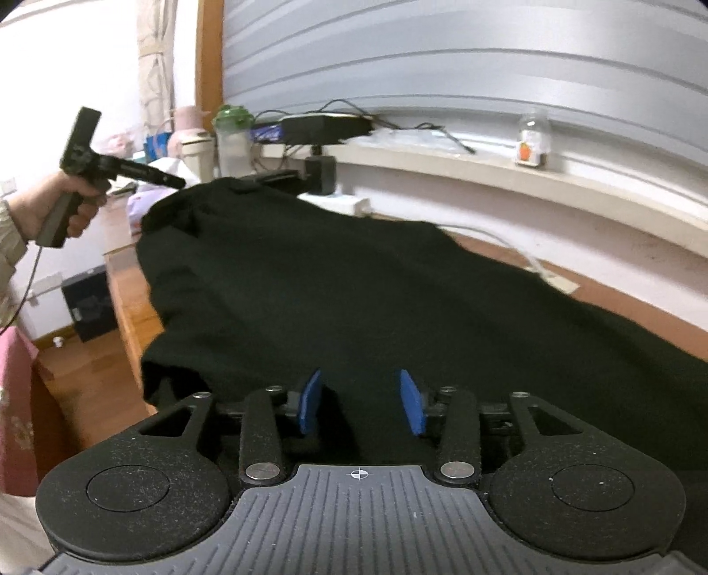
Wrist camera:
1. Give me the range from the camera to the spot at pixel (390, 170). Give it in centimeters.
About 51.5 centimeters
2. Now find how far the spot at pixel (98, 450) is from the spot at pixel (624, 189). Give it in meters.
About 0.530 meters
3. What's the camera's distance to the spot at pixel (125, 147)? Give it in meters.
About 1.250 meters
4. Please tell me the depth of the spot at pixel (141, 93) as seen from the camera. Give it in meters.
About 1.032 meters
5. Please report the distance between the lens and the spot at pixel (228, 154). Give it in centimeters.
About 65.6 centimeters
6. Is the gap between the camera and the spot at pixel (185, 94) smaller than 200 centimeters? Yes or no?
Yes
